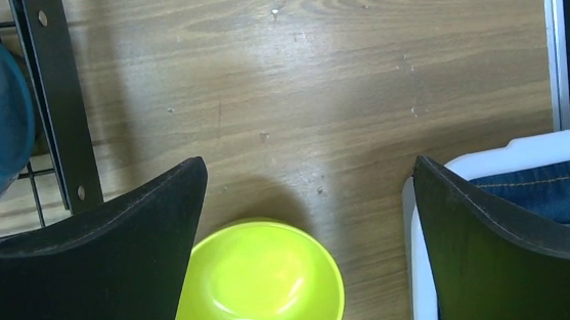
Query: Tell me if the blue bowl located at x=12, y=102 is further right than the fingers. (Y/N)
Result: N
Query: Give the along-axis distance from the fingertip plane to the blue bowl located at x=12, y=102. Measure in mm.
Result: 62 mm
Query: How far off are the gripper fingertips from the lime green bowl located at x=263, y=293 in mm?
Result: 190 mm
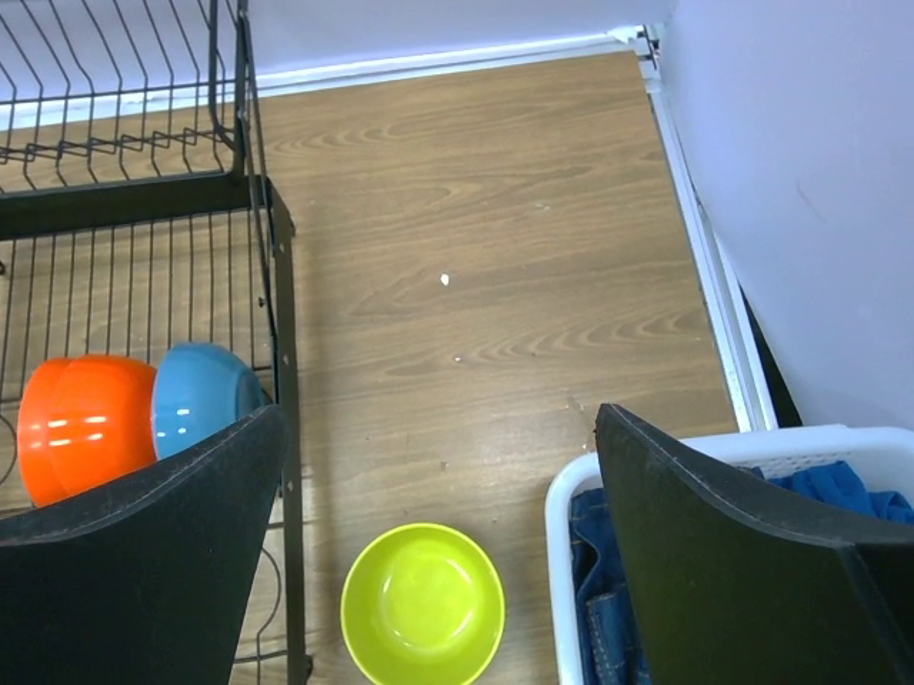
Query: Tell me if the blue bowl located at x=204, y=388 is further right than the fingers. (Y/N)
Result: N
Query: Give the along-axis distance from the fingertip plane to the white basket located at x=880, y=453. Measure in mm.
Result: 96 mm
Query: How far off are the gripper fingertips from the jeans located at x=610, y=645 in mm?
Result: 265 mm
